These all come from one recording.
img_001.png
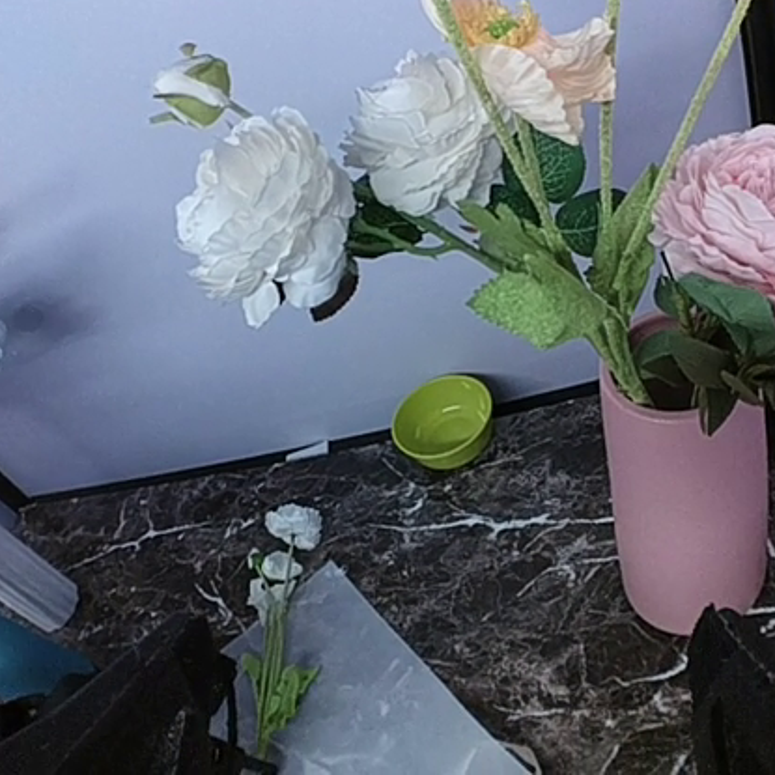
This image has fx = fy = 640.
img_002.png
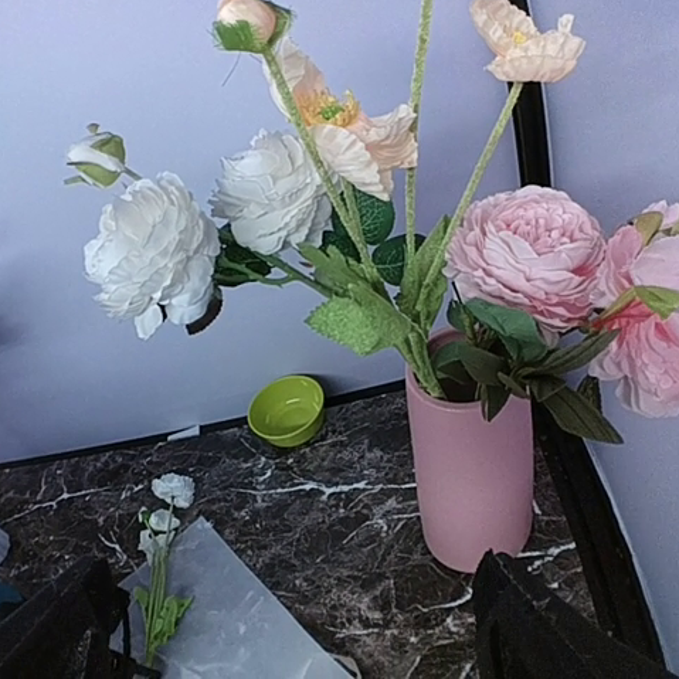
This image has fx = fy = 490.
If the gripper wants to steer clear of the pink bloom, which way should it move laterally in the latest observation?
left

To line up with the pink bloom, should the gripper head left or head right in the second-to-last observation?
right

